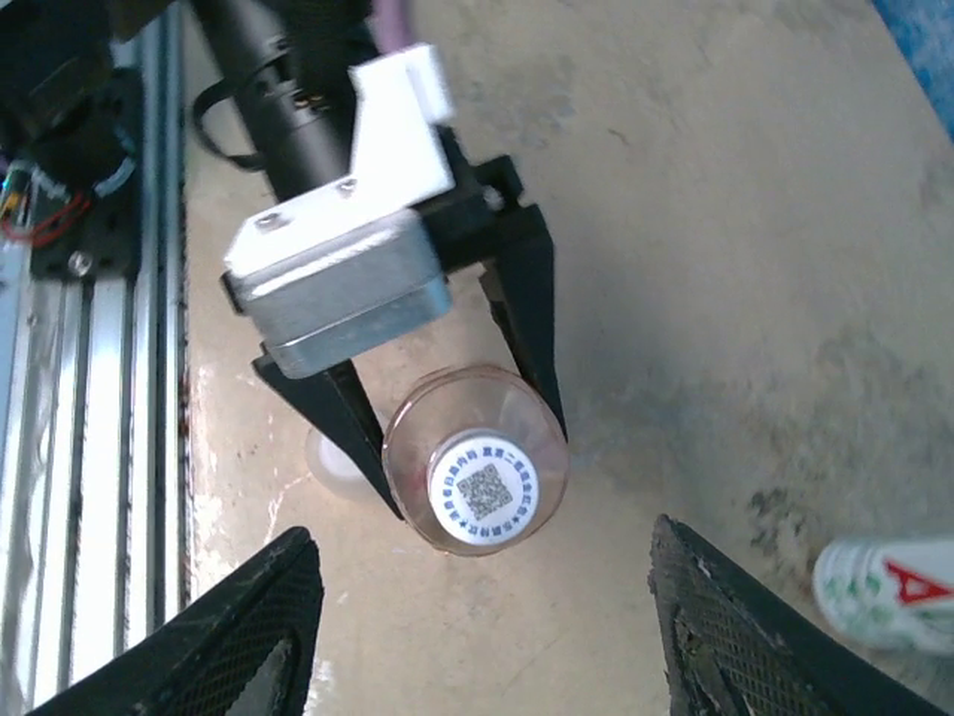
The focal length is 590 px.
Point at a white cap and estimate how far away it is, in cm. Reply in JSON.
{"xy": [485, 484], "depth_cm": 15.4}
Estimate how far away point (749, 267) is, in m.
0.486
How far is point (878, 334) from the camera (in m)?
0.475
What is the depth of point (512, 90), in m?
0.531
